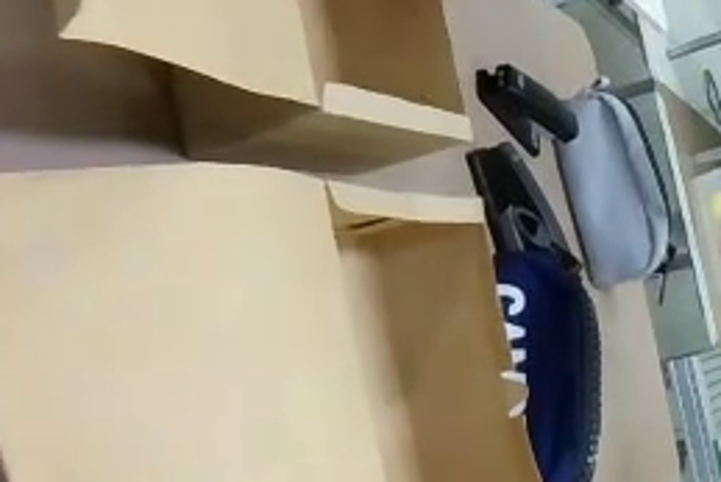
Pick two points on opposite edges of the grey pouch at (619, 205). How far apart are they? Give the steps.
True size ~ 22.4 cm
Edges: (589, 89), (639, 278)
Size in pixels = sqrt((639 - 589)**2 + (278 - 89)**2) = 196 px
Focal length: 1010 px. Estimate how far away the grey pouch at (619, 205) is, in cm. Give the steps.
Distance = focal length * true size / size in pixels = 1010 * 22.4 / 196 = 115.4 cm
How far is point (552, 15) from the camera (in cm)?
116.5
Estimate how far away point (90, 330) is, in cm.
31.2
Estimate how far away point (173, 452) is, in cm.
33.3
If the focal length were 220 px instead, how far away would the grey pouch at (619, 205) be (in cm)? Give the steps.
Distance = focal length * true size / size in pixels = 220 * 22.4 / 196 = 25.1 cm
